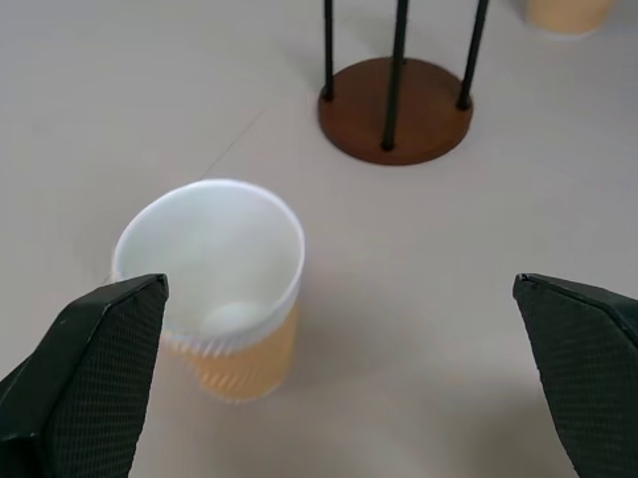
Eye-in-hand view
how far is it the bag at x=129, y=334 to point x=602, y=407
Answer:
No bag in view
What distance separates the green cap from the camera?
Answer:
Not visible
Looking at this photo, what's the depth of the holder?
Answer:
31.8 cm
